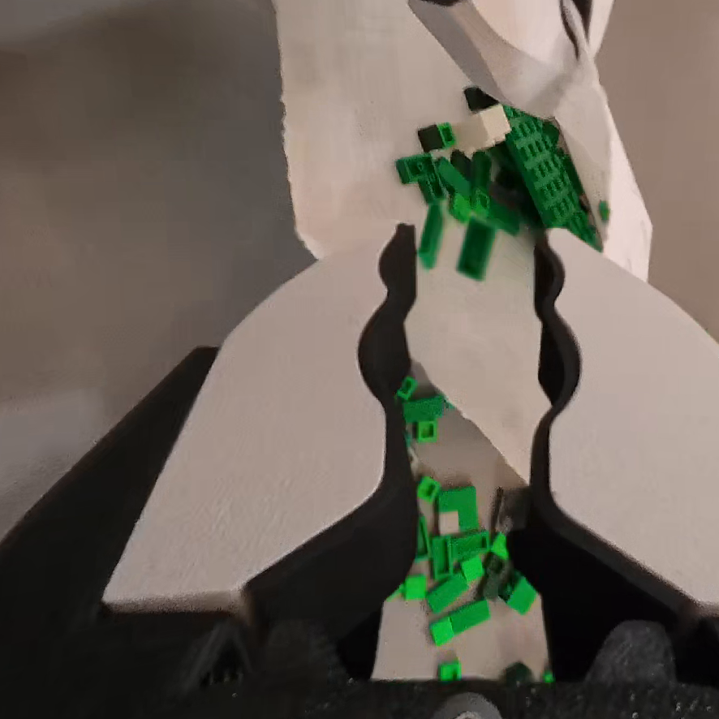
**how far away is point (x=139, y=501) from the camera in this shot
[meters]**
Approx. 0.079 m

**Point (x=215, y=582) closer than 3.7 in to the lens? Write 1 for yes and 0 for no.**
1

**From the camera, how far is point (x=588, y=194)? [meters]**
Approx. 0.139 m

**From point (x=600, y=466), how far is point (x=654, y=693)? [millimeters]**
Approx. 27 mm

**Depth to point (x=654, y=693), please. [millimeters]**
Approx. 52 mm

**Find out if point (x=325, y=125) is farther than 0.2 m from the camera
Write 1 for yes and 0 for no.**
0

